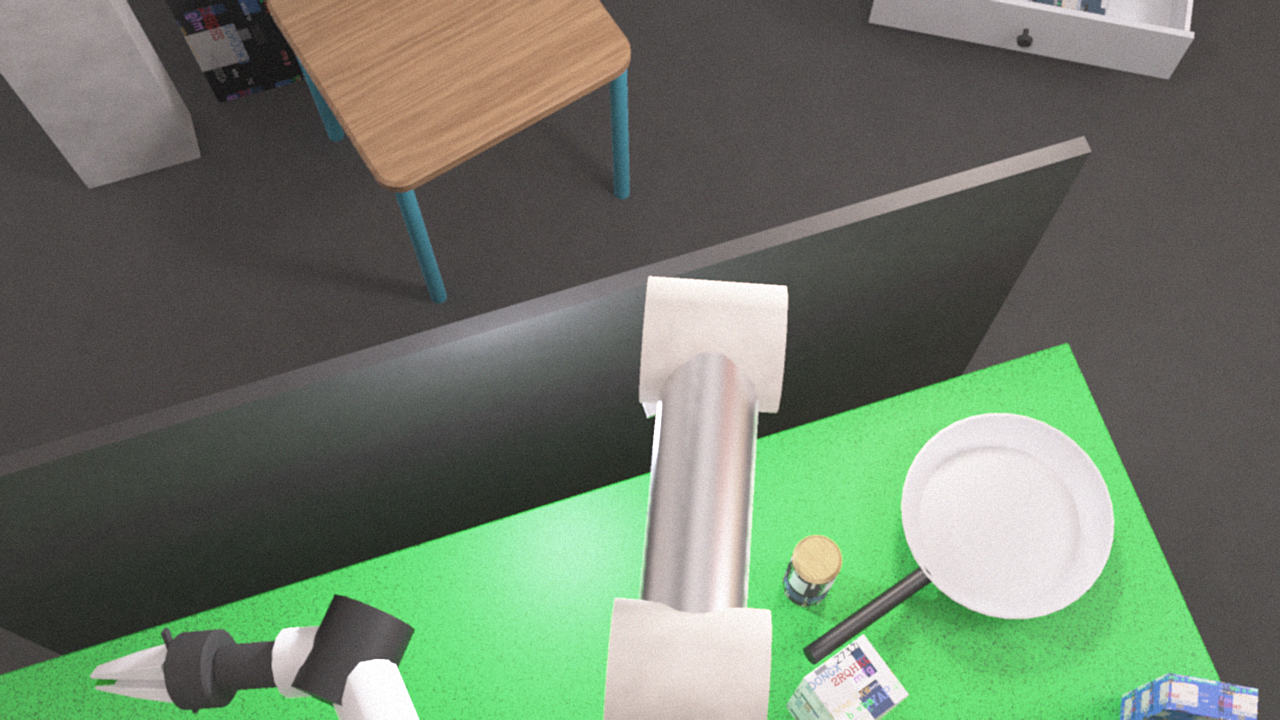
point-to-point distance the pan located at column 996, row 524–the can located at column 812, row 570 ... 0.28 m
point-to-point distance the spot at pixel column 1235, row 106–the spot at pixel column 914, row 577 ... 1.53 m
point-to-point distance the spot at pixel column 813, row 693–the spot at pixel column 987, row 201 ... 0.58 m
